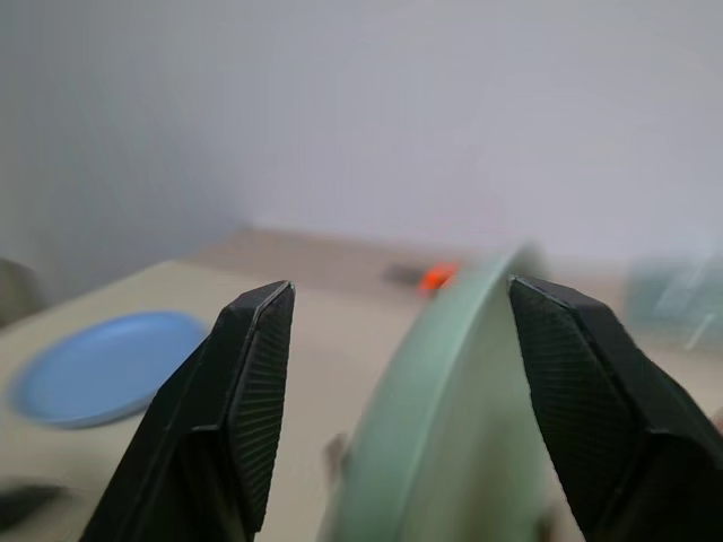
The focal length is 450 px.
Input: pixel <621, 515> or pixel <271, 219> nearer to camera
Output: pixel <621, 515>
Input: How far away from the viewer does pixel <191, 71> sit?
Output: approximately 80.2cm
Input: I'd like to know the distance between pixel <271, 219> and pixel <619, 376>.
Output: approximately 82.2cm
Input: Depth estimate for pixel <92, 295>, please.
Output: approximately 74.4cm
